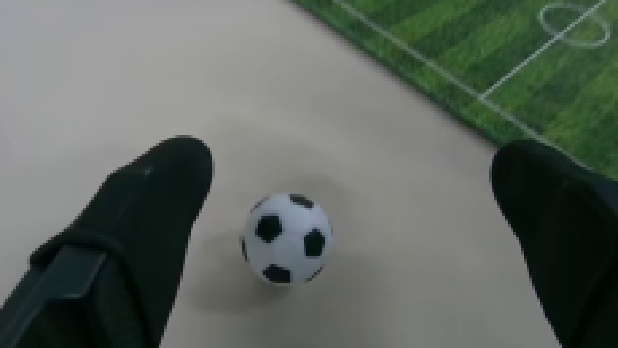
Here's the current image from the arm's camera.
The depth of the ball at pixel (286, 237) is 10.4 cm.
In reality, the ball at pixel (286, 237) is 2.1 cm wide.
